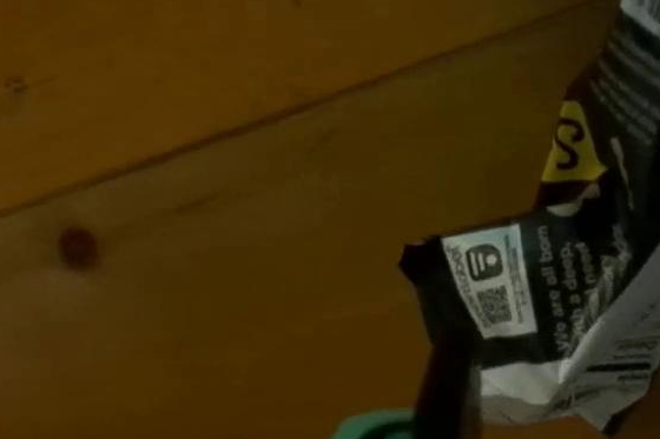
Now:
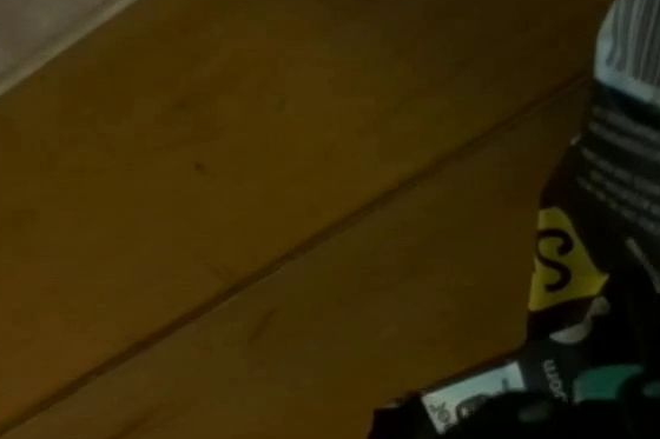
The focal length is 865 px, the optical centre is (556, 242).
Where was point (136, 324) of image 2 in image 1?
[220, 118]
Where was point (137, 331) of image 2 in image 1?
[220, 124]
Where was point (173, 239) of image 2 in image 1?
[263, 55]
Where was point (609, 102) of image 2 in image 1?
[626, 28]
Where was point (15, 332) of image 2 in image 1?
[123, 104]
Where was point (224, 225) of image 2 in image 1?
[306, 53]
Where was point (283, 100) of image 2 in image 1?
out of view
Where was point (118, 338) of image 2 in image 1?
[204, 126]
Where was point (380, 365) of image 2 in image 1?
[409, 194]
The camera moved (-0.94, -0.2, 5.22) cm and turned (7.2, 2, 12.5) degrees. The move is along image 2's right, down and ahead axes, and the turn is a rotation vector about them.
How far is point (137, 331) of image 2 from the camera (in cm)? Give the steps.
In image 1: (220, 124)
Lens distortion: small
With the camera's turn undone = (220, 124) rotated by (-7.2, -2, -12.5) degrees = (180, 311)
Parallax in x = 180 - 137 = 43 px
Pixels from centre = 180 - 556 = -376 px
Depth = (focal length * move right - pixels from centre * move ahead) / parallax = (865 * (-0.94) - (-376) * 5.22) / 43 = (-813.1 - (-1962.72)) / 43 = 1149.62 / 43 = 26.7 cm
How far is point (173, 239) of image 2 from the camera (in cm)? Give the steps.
In image 1: (263, 55)
Lens distortion: small
With the camera's turn undone = (263, 55) rotated by (-7.2, -2, -12.5) degrees = (212, 234)
Parallax in x = 212 - 173 = 39 px
Pixels from centre = 212 - 556 = -344 px
Depth = (focal length * move right - pixels from centre * move ahead) / parallax = (865 * (-0.94) - (-344) * 5.22) / 39 = (-813.1 - (-1795.68)) / 39 = 982.58 / 39 = 25.2 cm
